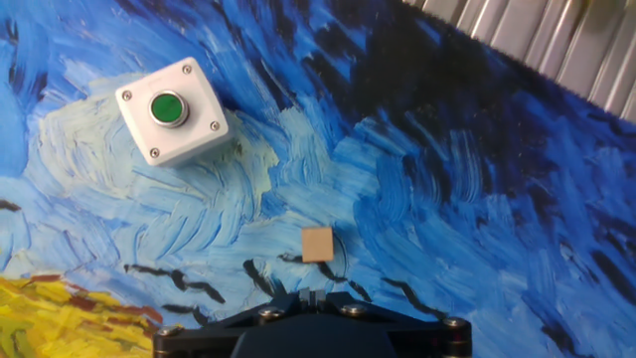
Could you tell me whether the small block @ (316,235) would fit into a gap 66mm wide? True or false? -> True.
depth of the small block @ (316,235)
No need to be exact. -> Approximately 41cm.
